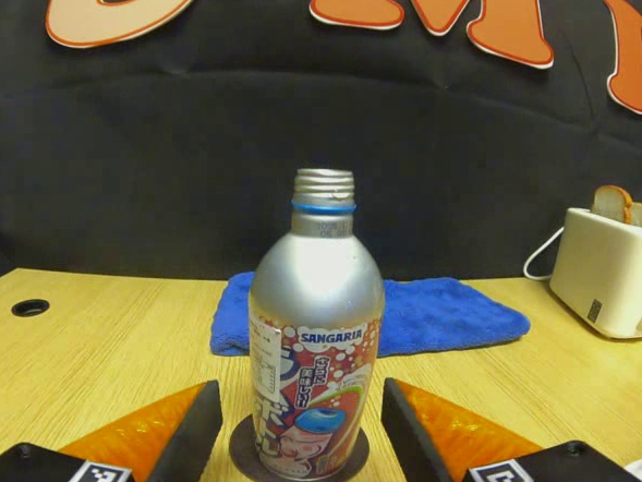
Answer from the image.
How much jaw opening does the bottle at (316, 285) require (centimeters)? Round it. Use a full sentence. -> A gripper closing on the bottle at (316, 285) needs an opening of about 6 cm.
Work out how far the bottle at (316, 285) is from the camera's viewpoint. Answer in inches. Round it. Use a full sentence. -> Looking through the camera, the bottle at (316, 285) is about 5 in away.
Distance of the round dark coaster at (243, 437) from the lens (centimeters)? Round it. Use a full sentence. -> The round dark coaster at (243, 437) has a depth from the camera of 21 cm.
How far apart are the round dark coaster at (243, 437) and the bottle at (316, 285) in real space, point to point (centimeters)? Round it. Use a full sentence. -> The estimated distance from the bottle at (316, 285) to the round dark coaster at (243, 437) is 16 cm.
